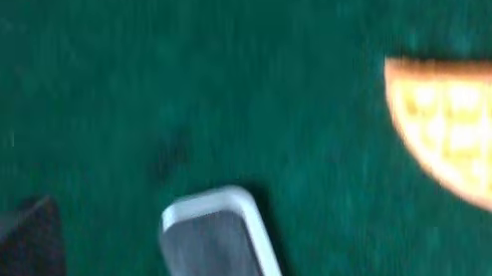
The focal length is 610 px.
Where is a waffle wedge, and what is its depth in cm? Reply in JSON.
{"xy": [468, 131], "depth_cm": 35.0}
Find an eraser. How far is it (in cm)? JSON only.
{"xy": [222, 259], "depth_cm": 37.1}
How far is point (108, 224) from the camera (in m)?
0.419
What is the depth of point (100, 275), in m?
0.425
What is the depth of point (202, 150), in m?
0.398
